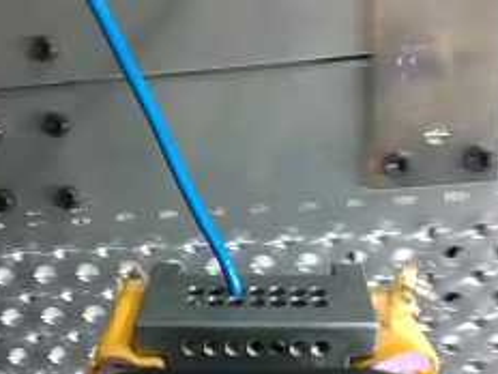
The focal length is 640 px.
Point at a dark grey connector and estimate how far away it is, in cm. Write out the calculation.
Position in the image: (250, 308)
Endpoints: (138, 314), (374, 317)
Apparent size = √((374 − 138)² + (317 − 314)²) = 236 px
True size ≈ 4.4 cm
Depth = focal length × true size / apparent size = 640 × 4.4 / 236 = 11.9 cm
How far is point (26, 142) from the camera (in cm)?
27.7
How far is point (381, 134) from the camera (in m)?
0.25
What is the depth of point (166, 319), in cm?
11.8
